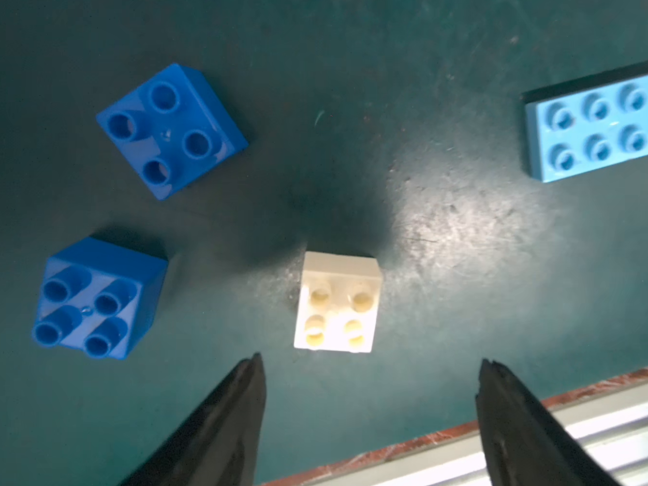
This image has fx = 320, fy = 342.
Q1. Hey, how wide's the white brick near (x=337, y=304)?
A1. 30 millimeters

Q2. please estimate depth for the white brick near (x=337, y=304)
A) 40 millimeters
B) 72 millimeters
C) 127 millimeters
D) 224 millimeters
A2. C)

